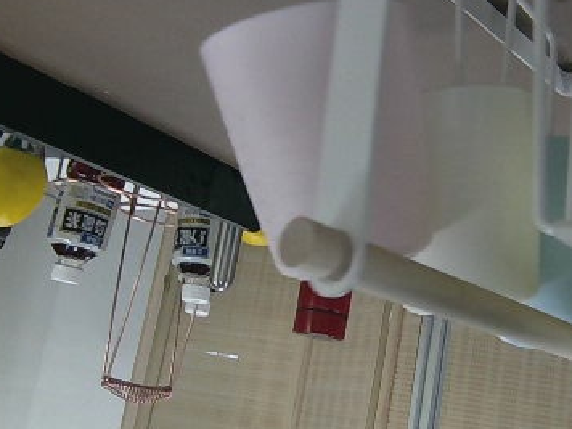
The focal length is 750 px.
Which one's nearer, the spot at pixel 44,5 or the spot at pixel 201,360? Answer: spot at pixel 44,5
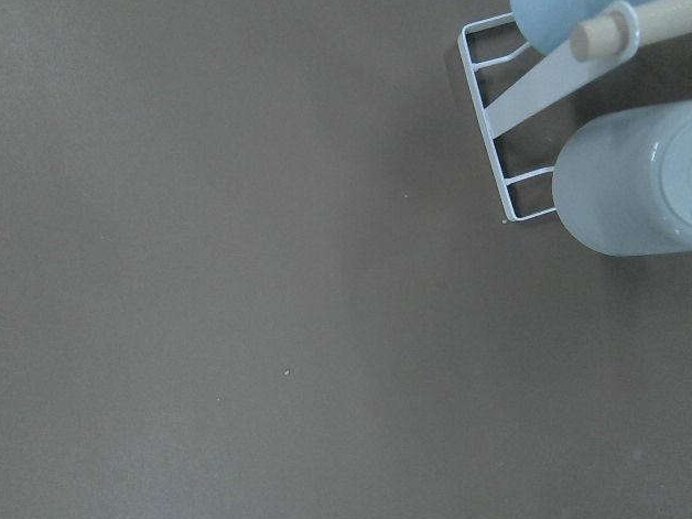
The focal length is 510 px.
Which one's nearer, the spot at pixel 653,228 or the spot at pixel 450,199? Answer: spot at pixel 653,228
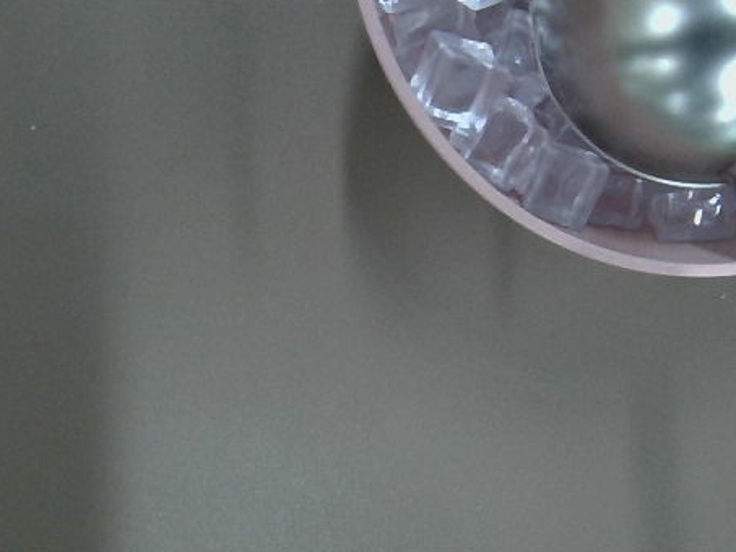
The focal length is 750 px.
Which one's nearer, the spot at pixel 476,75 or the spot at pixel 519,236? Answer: spot at pixel 476,75
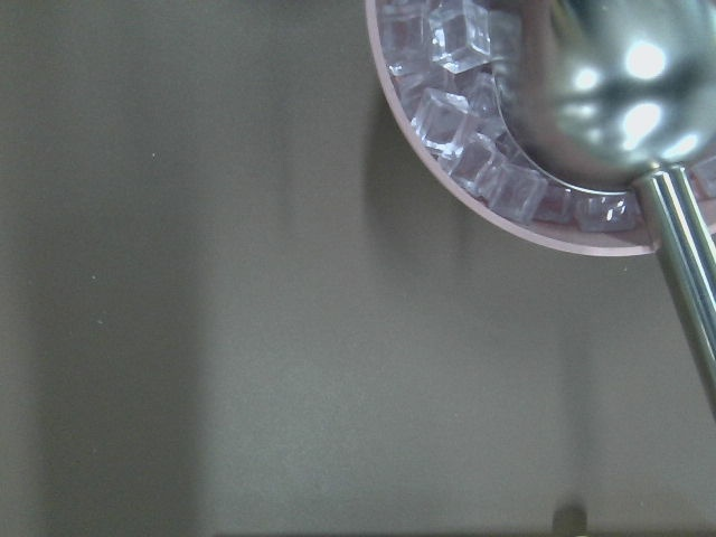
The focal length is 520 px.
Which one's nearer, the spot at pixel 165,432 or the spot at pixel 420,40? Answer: spot at pixel 420,40
